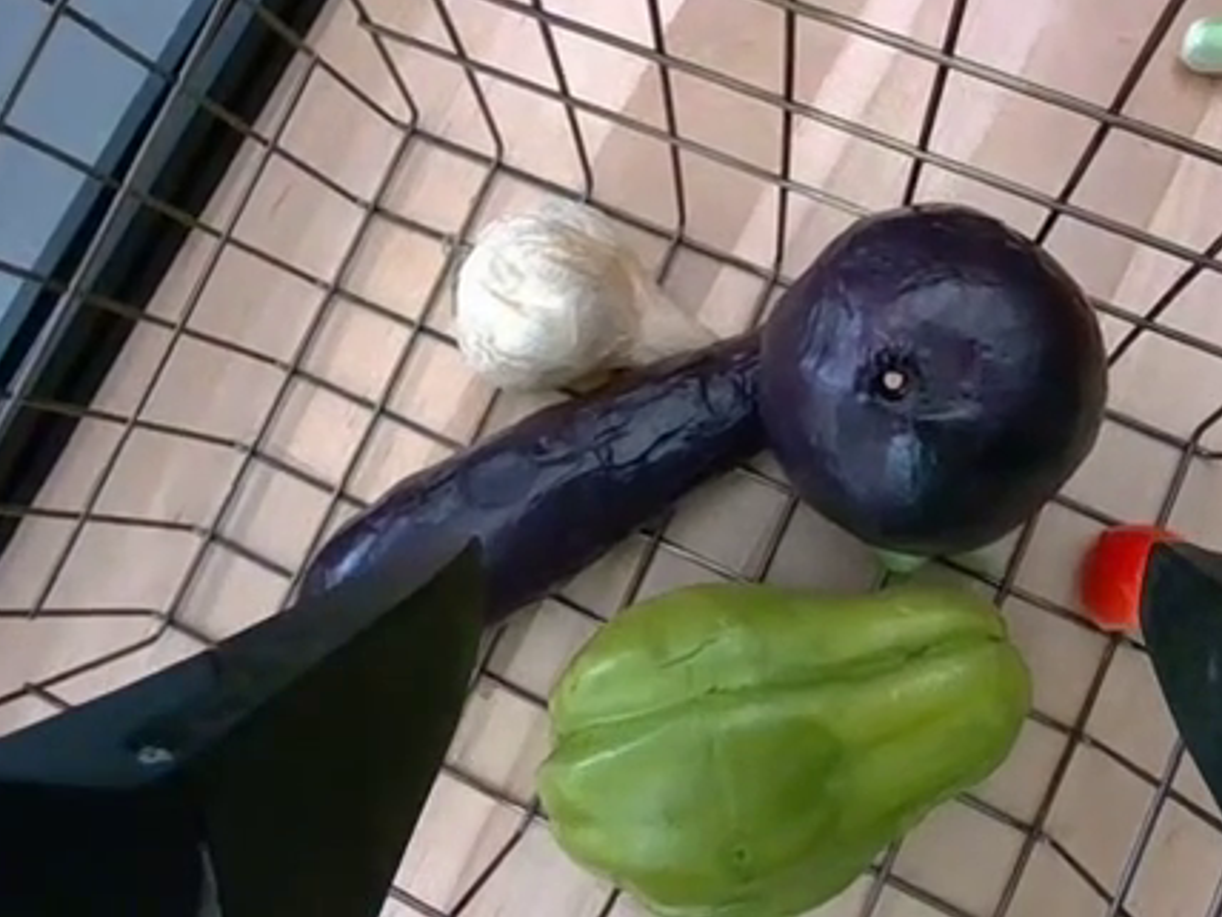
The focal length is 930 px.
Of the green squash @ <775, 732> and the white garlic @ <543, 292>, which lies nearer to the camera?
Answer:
Going with the green squash.
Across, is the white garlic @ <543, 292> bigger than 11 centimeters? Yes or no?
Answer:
No.
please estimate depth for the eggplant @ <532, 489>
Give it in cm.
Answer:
It's 21 centimeters away.
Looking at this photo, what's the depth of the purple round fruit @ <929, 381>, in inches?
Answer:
7 inches from the camera.
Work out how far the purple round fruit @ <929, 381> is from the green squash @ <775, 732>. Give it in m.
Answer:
Roughly 0.07 meters in a straight line.
